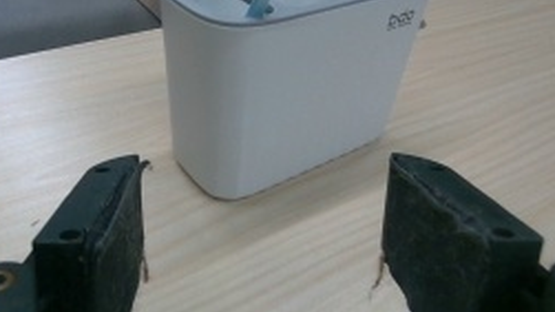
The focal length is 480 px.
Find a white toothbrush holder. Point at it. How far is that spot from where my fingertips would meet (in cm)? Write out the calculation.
Where the fingertips would meet: pixel (268, 186), depth ≈ 11.4 cm
White toothbrush holder: pixel (290, 71), depth ≈ 23.3 cm
Ahead = object depth − fingertip depth = 23.3 − 11.4 = 11.9 cm
Right of the fingertips ≈ 2.1 cm
Down from the fingertips ≈ -4.8 cm
Distance = √(ahead² + right² + down²) = √(11.9² + 2.1² + (-4.8)²) = 13.0 cm
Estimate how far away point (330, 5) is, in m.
0.22
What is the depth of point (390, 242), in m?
0.10
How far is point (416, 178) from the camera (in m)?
0.09
